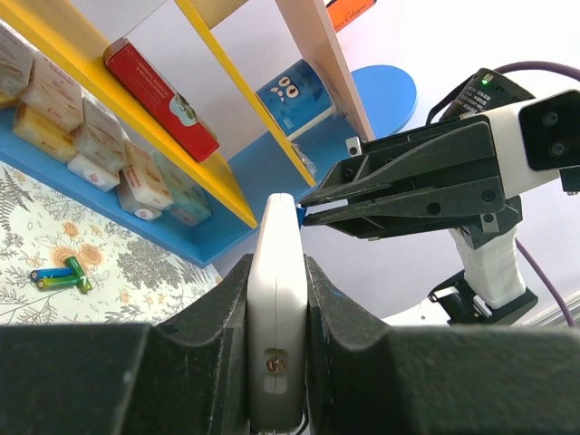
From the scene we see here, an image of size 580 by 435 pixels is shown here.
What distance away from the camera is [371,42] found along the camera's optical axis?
767 millimetres

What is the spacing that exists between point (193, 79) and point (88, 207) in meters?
0.459

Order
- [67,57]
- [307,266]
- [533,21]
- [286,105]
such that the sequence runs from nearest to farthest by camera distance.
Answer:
[307,266]
[67,57]
[286,105]
[533,21]

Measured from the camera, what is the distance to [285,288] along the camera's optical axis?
9.1 centimetres

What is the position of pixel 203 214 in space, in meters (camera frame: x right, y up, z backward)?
(-0.160, 0.013, -0.716)

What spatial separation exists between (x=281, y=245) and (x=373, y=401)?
0.289ft

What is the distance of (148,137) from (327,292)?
1.355ft

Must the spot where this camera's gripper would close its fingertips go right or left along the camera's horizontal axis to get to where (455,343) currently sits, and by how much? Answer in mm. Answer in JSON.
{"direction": "right", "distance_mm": 18}

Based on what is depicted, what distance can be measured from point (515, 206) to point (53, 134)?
0.535 meters

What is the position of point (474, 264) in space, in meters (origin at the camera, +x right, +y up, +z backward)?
(0.232, -0.053, -0.428)

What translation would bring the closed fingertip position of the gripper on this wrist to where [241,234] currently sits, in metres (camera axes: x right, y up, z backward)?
(-0.078, -0.008, -0.535)

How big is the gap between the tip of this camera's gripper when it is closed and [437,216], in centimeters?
11.8

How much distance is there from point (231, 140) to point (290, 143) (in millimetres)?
280

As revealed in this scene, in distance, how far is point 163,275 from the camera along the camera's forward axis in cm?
55.4

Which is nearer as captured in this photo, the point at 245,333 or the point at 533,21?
the point at 245,333

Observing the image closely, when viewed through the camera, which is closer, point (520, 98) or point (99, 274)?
point (520, 98)

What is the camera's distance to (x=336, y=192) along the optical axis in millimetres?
207

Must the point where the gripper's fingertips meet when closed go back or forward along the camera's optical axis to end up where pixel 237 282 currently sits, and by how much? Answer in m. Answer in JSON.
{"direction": "back", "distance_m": 0.041}

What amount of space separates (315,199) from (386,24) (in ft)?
2.357

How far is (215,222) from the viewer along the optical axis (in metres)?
0.725

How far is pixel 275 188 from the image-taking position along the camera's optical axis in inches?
27.42

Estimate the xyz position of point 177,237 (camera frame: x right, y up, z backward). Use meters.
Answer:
(-0.194, -0.031, -0.653)

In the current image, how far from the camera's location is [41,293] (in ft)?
1.107

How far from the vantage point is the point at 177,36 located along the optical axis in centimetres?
81.3

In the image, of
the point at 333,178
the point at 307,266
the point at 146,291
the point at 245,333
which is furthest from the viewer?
the point at 146,291

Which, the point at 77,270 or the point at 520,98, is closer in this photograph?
the point at 520,98

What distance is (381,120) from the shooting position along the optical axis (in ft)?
2.151
